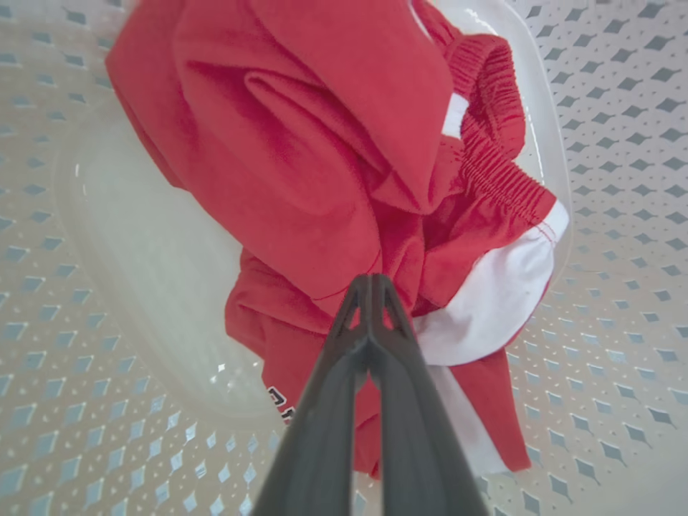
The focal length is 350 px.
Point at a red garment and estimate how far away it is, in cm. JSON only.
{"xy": [311, 201], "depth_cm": 12.0}
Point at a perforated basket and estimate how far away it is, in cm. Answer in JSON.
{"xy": [94, 411], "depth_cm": 13.0}
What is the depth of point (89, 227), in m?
0.142
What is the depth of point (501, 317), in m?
0.140
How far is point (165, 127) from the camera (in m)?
0.124
